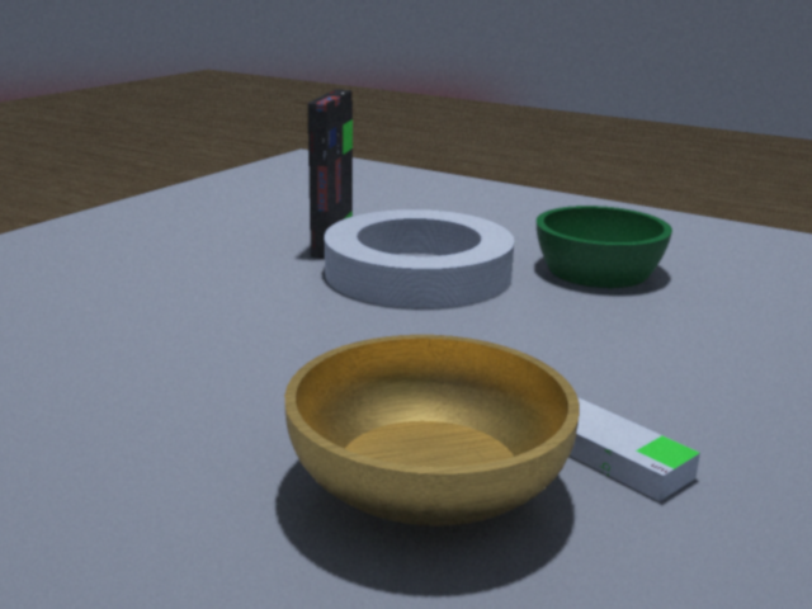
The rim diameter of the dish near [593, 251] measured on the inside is 0.072 m.
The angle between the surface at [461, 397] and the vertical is 41 degrees.
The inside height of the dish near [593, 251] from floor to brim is 0.028 m.
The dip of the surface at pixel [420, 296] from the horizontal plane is 90 degrees.
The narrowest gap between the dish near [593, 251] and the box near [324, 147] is 0.127 m.
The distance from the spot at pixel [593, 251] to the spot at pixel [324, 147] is 0.173 m.
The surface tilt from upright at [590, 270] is 23 degrees.
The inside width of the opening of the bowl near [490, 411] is 0.099 m.
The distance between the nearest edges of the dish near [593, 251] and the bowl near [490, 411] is 0.173 m.
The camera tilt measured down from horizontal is 22 degrees.
